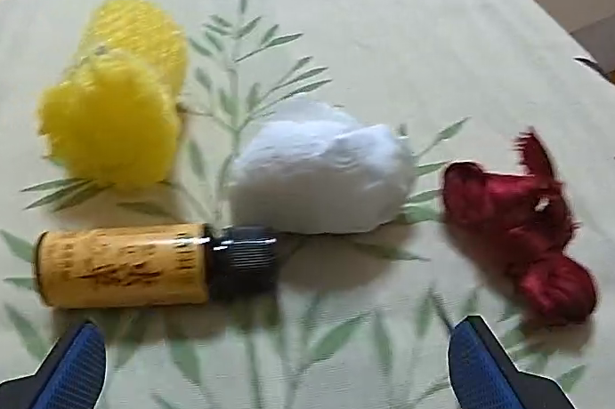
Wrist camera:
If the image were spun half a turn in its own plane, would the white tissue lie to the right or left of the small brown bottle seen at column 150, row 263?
Left.
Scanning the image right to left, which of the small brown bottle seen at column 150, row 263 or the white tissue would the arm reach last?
The small brown bottle.
